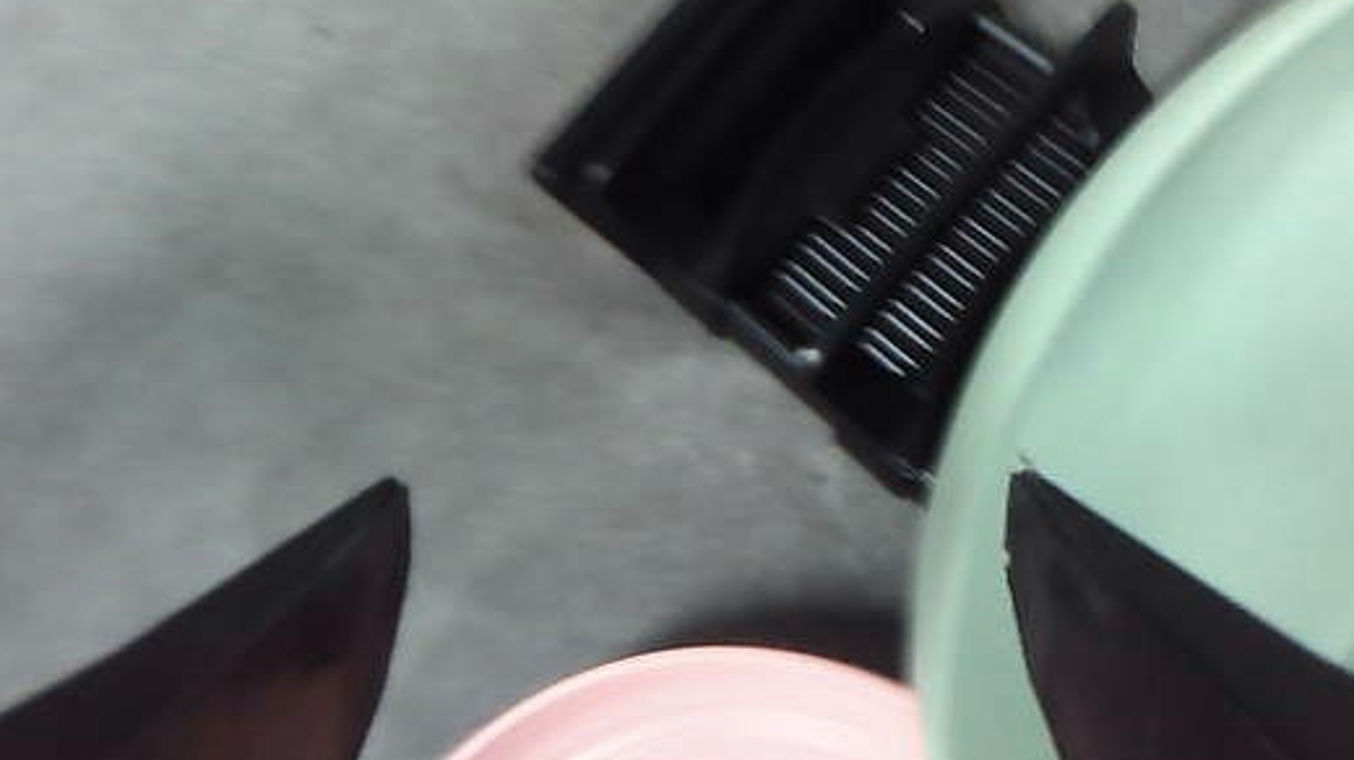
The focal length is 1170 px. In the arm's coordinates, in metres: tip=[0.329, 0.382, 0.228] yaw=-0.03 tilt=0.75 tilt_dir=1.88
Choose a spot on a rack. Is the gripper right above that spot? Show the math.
Rack: pixel (813, 160)
Going straight down, the gripper lands at: (921, 589)
Gap right in the picture: about -0.017 m
Gap up in the picture: about 0.103 m
Picture right, in the arm's axes = (cos(yaw), sin(yaw)) = (cos(-0.03), sin(-0.03)) = (1.000, -0.030)
Picture up, in the arm's axes = (-sin(yaw), cos(yaw)) = (0.030, 1.000)
Move = gap right * picture right + gap up * picture up = -0.017 * (1.000, -0.030) + 0.103 * (0.030, 1.000) = (-0.014, 0.104) m
Goal = tip + move = (0.329, 0.382) + (-0.014, 0.104) = (0.315, 0.486) m
Length of the move = sqrt((-0.014)^2 + 0.104^2) = 0.105 m
Lined up (within 0.02 m)? 0.105 >= 0.02, so no
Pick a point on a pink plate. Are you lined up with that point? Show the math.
Pink plate: pixel (683, 758)
Going straight down, the gripper lands at: (921, 589)
Gap right in the picture: about -0.055 m
Gap up in the picture: about -0.039 m
Picture right, in the arm's axes = (cos(yaw), sin(yaw)) = (cos(-0.03), sin(-0.03)) = (1.000, -0.030)
Picture up, in the arm's axes = (-sin(yaw), cos(yaw)) = (0.030, 1.000)
Move = gap right * picture right + gap up * picture up = -0.055 * (1.000, -0.030) + (-0.039) * (0.030, 1.000) = (-0.056, -0.037) m
Goal = tip + move = (0.329, 0.382) + (-0.056, -0.037) = (0.273, 0.345) m
Length of the move = sqrt((-0.056)^2 + (-0.037)^2) = 0.067 m
Lined up (within 0.02 m)? 0.067 >= 0.02, so no
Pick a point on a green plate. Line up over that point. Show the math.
Green plate: pixel (1256, 396)
Going straight down, the gripper lands at: (921, 589)
Gap right in the picture: about 0.069 m
Gap up in the picture: about 0.029 m
Picture right, in the arm's axes = (cos(yaw), sin(yaw)) = (cos(-0.03), sin(-0.03)) = (1.000, -0.030)
Picture up, in the arm's axes = (-sin(yaw), cos(yaw)) = (0.030, 1.000)
Move = gap right * picture right + gap up * picture up = 0.069 * (1.000, -0.030) + 0.029 * (0.030, 1.000) = (0.070, 0.027) m
Goal = tip + move = (0.329, 0.382) + (0.070, 0.027) = (0.399, 0.409) m
Length of the move = sqrt(0.070^2 + 0.027^2) = 0.075 m
Lined up before moving (within 0.02 m)? 0.075 >= 0.02, so no
